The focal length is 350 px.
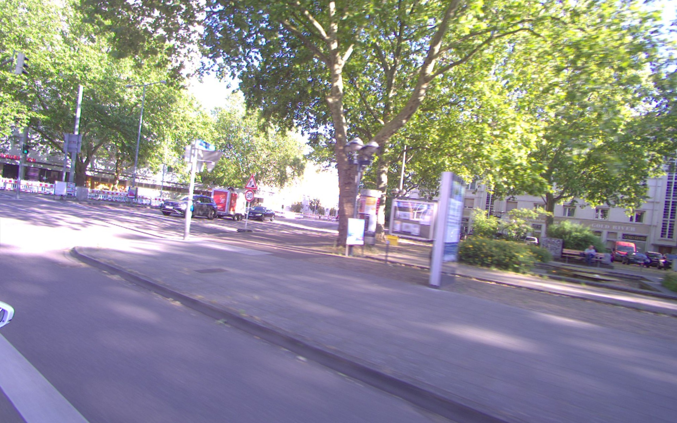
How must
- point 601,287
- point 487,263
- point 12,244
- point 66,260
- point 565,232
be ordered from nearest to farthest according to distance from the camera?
point 66,260 < point 12,244 < point 601,287 < point 487,263 < point 565,232

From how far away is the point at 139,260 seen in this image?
7040 millimetres

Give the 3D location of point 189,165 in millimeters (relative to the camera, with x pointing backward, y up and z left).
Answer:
(-11808, 1824, 5091)

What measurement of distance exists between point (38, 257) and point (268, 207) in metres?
64.6

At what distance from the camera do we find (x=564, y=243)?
873 inches

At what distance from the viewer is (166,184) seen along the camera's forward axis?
5953 centimetres

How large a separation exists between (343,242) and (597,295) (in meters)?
8.22

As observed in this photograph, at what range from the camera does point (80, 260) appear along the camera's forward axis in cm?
696

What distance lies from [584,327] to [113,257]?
8.73m

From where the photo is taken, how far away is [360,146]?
11583mm

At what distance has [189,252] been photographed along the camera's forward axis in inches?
351

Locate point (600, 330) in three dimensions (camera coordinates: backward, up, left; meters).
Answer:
(-5.53, -1.67, -4.14)

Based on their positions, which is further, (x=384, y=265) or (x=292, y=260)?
(x=384, y=265)

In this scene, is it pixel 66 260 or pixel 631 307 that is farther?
pixel 631 307

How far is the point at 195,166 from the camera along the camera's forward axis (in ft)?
39.2

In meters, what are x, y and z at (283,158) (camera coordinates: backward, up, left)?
(-53.34, 9.15, 8.64)

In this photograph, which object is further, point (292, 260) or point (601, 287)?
point (601, 287)

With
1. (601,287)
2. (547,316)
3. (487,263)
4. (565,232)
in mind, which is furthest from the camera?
(565,232)

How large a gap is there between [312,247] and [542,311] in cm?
897

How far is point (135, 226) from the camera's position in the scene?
47.1 ft

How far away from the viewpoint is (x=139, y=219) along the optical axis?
17.4 metres

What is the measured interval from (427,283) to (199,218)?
21.2 metres

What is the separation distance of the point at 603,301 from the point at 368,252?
7308 millimetres
